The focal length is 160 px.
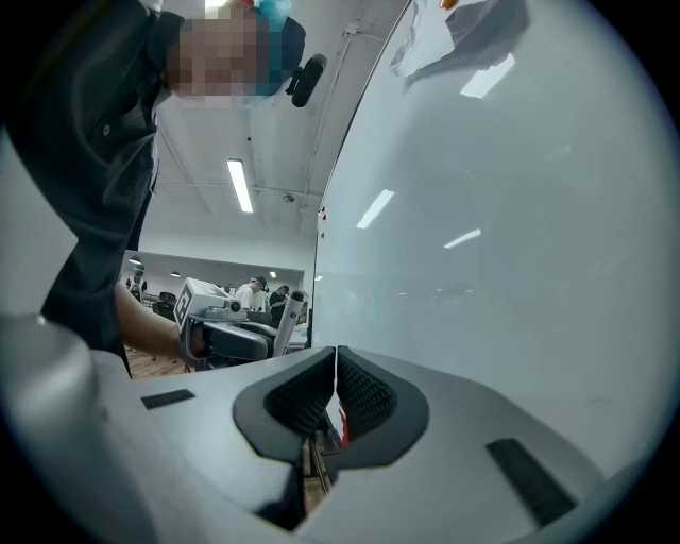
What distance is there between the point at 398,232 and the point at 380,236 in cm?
4.3

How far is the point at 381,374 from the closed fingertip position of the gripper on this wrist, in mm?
46

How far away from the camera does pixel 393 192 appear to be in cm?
18.9

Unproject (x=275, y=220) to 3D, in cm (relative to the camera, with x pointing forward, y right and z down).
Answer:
(433.1, -186.2, -148.5)

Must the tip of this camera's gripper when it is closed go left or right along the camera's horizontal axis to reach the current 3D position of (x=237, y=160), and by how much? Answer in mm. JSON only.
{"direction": "left", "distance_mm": 1955}

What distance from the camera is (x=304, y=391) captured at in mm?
73

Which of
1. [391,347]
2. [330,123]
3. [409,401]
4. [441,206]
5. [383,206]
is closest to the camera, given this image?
[409,401]

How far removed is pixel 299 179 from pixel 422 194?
3749 millimetres

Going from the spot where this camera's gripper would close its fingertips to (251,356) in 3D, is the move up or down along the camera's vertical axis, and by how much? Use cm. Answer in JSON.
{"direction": "down", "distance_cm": 3.5}

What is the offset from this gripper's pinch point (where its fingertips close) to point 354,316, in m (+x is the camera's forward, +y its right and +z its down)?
(0.187, 0.034, 0.031)

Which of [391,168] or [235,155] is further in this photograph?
[235,155]

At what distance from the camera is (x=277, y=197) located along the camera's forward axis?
3.568m

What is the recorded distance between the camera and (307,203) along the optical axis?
152.33 inches

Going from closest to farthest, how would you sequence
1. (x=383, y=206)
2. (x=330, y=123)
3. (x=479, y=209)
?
1. (x=479, y=209)
2. (x=383, y=206)
3. (x=330, y=123)

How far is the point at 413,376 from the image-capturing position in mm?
67

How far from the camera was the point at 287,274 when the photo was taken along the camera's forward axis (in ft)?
16.042

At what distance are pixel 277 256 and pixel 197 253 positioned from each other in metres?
2.406

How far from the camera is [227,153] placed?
7.728 ft

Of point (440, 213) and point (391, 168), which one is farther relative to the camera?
point (391, 168)

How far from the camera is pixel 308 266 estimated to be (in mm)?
4774

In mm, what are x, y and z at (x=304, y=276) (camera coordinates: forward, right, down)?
(4660, -1056, 152)

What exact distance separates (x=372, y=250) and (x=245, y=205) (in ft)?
13.988

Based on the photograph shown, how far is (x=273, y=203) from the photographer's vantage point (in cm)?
373.5

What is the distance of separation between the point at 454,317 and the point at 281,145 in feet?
11.729

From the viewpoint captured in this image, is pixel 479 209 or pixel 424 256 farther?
pixel 424 256

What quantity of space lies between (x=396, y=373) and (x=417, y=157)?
198 mm

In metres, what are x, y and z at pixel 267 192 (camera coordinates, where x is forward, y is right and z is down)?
(3.406, -1.741, -1.887)
